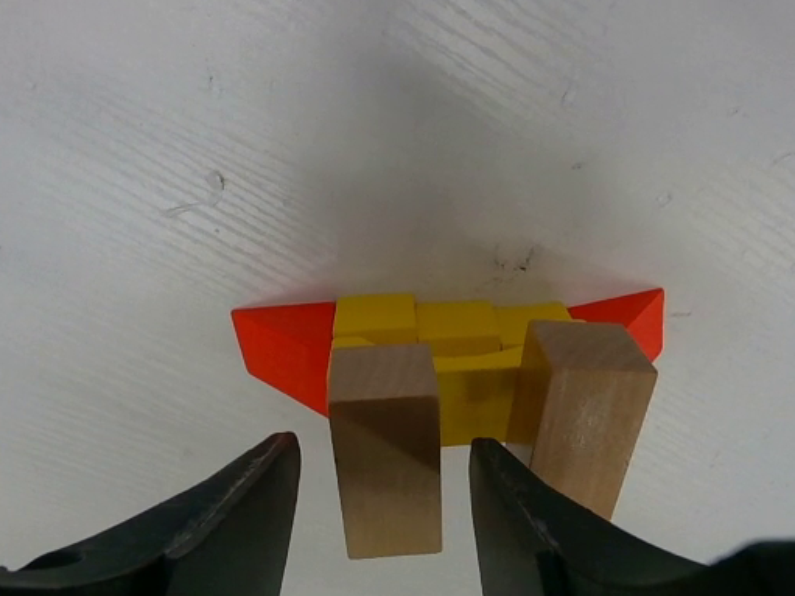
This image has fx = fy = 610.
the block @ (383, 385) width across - 24 mm
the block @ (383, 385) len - 54 mm
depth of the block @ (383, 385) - 135 mm
